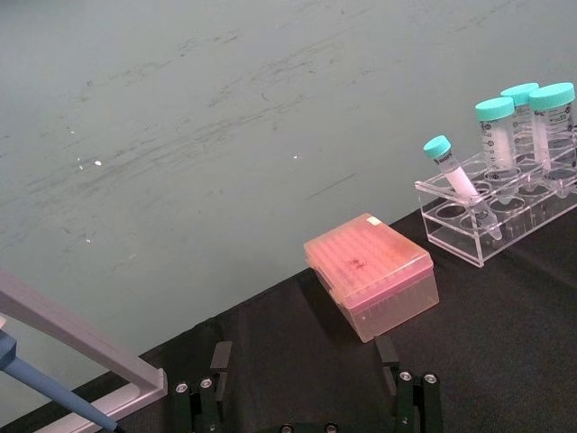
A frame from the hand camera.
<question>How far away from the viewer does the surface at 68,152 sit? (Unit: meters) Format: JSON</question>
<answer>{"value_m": 0.566}</answer>
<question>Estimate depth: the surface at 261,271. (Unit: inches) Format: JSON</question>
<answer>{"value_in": 28.8}</answer>
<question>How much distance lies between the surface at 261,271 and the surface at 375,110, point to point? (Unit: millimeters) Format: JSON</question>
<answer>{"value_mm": 397}</answer>
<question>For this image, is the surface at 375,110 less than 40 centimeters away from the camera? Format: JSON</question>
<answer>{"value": false}</answer>
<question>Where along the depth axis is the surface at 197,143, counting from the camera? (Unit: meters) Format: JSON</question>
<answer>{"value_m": 0.623}</answer>
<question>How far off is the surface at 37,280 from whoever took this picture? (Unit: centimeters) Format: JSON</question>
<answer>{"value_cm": 60.9}</answer>
